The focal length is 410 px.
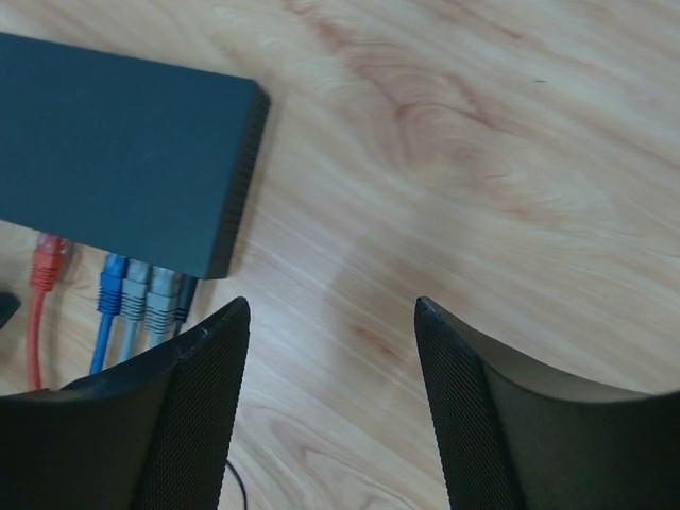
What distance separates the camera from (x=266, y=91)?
0.722 ft

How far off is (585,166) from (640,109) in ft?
0.114

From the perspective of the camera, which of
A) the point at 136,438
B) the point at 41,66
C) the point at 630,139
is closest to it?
the point at 136,438

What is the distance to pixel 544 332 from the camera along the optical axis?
7.61 inches

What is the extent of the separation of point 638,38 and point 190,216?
22.6cm

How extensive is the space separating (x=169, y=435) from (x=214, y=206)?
13.3 centimetres

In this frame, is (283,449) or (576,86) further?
(283,449)

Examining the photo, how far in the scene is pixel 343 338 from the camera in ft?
0.688

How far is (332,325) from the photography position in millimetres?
211

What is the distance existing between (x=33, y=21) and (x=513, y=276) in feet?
1.025

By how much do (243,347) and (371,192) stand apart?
4.15 inches

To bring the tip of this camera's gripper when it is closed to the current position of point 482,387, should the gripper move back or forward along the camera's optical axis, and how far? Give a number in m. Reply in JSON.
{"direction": "back", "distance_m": 0.064}

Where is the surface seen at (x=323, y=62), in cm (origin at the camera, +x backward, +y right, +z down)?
(-21.5, -0.6, -10.0)

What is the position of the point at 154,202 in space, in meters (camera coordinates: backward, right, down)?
(-0.202, -0.089, -0.025)

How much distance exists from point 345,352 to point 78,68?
7.95 inches

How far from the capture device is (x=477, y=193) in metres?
0.200

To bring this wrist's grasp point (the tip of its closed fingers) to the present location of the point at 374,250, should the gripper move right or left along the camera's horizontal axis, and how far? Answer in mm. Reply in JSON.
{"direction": "right", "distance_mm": 21}

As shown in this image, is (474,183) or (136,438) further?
(474,183)

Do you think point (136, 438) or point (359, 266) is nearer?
point (136, 438)

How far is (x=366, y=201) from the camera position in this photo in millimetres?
210

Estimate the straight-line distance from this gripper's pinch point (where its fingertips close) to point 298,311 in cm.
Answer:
6.8

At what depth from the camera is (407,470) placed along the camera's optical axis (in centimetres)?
20.2

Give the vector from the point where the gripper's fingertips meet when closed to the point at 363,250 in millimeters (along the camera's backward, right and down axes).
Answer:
(-60, 15, -22)

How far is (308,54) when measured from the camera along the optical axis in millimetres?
217

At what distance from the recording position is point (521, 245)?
0.643ft

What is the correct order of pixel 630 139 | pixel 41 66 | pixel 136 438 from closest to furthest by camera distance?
pixel 136 438 < pixel 630 139 < pixel 41 66

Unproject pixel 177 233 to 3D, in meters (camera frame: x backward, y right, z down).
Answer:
(-0.199, -0.076, -0.010)
